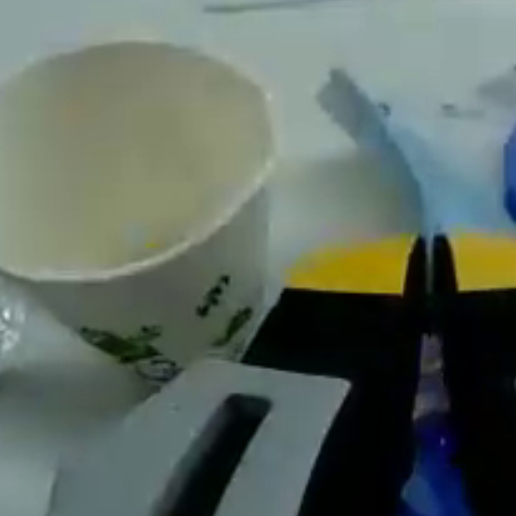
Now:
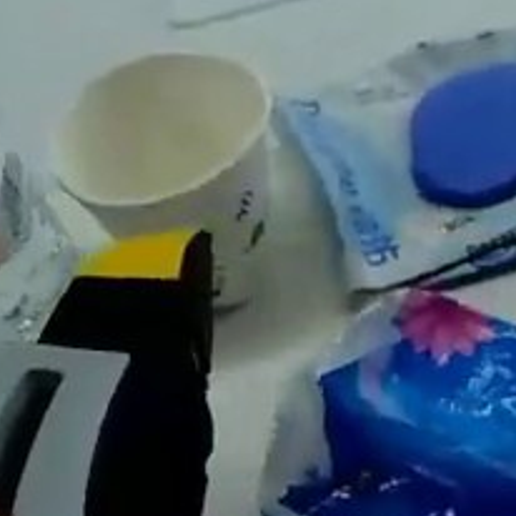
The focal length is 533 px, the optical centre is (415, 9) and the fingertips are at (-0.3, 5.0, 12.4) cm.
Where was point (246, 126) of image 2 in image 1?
[247, 165]
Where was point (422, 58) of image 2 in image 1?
out of view
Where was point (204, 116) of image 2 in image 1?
[184, 138]
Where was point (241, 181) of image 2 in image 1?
[219, 258]
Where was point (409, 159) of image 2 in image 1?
[502, 189]
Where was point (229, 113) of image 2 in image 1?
[222, 139]
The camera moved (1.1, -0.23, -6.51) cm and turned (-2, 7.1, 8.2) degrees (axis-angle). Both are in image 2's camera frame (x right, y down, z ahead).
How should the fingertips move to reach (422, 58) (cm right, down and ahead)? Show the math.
In image 1: out of view, so can't triangulate
Depth by eye ≈ 28.3 cm
Right of the camera = (x − centre x) × depth ÷ focal length = (422 − 415) × 28.3 ÷ 533 = 0.4 cm
Down from the camera = (y − centre y) × depth ÷ focal length = (58 − 9) × 28.3 ÷ 533 = 2.6 cm
From the fingertips = (right, down, depth) − fingertips = (0.4, 2.6, 28.3) − (-0.3, 5.0, 12.4) = (0.7, -2.4, 15.9) cm
Between the fingers? no
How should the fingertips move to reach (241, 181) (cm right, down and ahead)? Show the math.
In image 1: (219, 258)
Lens distortion: too large to triangulate
Depth by eye ≈ 14.6 cm
Right of the camera ≈ -5.2 cm
Down from the camera ≈ 5.1 cm
From the fingertips = (right, down, depth) − fingertips = (-5.2, 5.1, 14.6) − (-0.3, 5.0, 12.4) = (-4.9, 0.1, 2.2) cm
Between the fingers? no
